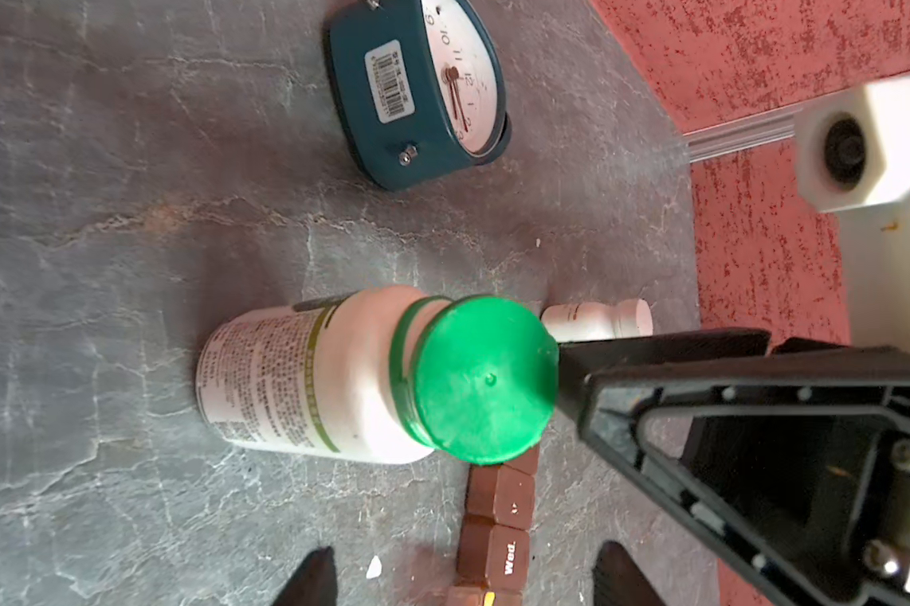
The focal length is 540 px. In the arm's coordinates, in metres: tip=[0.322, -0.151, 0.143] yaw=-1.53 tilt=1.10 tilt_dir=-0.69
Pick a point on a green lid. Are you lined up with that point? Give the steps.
Green lid: at (484, 356)
Where the gripper would land if it went straight down: (127, 510)
Gap right in the picture ≈ 0.029 m
Gap up in the picture ≈ 0.039 m
Picture right, in the arm's axes = (cos(yaw), sin(yaw)) = (cos(-1.53), sin(-1.53)) = (0.041, -0.999)
Picture up, in the arm's axes = (-sin(yaw), cos(yaw)) = (0.999, 0.041)
Move = gap right · picture right + gap up · picture up = 0.029 · (0.041, -0.999) + 0.039 · (0.999, 0.041) = (0.040, -0.027) m
New position = tip + move = (0.322, -0.151) + (0.040, -0.027) = (0.362, -0.178) m
Length of the move = √(0.040² + (-0.027)²) = 0.048 m
Lined up (within 0.02 m)? 0.048 ≥ 0.02, so no
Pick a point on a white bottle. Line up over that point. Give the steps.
White bottle: at (378, 376)
Where the gripper would land if it went straight down: (127, 510)
Gap right in the picture ≈ 0.019 m
Gap up in the picture ≈ 0.035 m
Picture right, in the arm's axes = (cos(yaw), sin(yaw)) = (cos(-1.53), sin(-1.53)) = (0.041, -0.999)
Picture up, in the arm's axes = (-sin(yaw), cos(yaw)) = (0.999, 0.041)
Move = gap right · picture right + gap up · picture up = 0.019 · (0.041, -0.999) + 0.035 · (0.999, 0.041) = (0.036, -0.018) m
New position = tip + move = (0.322, -0.151) + (0.036, -0.018) = (0.358, -0.169) m
Length of the move = √(0.036² + (-0.018)²) = 0.040 m
Lined up before moving (within 0.02 m)? 0.040 ≥ 0.02, so no
